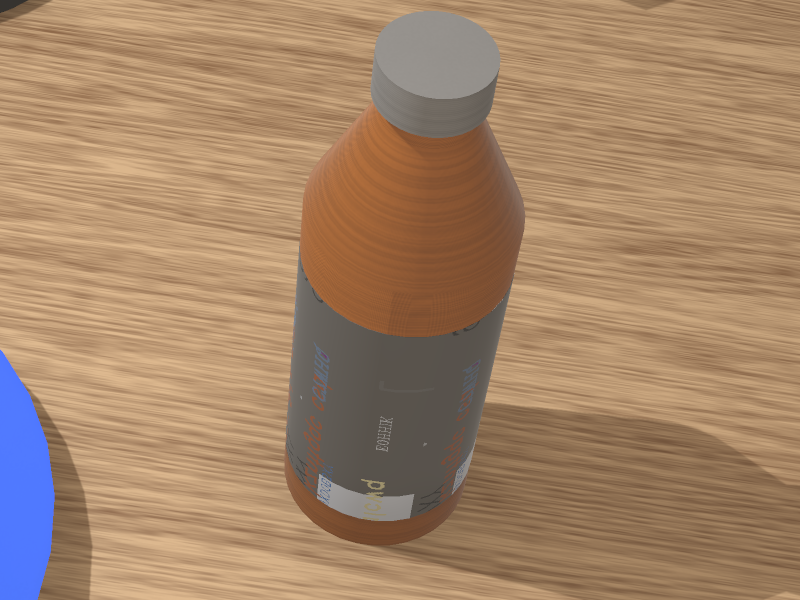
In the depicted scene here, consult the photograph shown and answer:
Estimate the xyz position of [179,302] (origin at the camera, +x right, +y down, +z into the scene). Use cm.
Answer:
(-7.5, 0.1, 57.6)

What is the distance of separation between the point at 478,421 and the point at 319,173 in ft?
0.344

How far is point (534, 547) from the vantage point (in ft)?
1.739

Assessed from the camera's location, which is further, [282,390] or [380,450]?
[282,390]

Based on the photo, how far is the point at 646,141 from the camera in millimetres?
645

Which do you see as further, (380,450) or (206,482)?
(206,482)

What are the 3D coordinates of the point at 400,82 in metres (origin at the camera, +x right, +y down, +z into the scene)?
(0.000, -0.051, 0.394)

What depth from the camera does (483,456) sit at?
549 mm

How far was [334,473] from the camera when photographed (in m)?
0.499

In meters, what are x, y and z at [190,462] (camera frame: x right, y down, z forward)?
(-0.067, 0.052, 0.537)

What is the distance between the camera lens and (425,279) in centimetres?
42.5

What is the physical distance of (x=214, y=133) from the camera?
626 millimetres

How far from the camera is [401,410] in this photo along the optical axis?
0.467 meters

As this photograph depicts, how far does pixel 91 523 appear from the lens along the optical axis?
1.708ft

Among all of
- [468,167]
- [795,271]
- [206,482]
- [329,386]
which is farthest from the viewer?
[795,271]

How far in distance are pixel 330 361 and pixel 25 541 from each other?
0.109 meters

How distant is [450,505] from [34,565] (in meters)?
0.128

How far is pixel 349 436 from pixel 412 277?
2.94 inches

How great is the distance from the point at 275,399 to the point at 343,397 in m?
0.090

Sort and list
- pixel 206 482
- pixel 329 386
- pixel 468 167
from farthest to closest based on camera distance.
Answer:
pixel 206 482
pixel 329 386
pixel 468 167

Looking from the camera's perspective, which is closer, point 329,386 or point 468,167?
point 468,167

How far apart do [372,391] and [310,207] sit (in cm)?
5.7

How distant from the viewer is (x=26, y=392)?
521mm
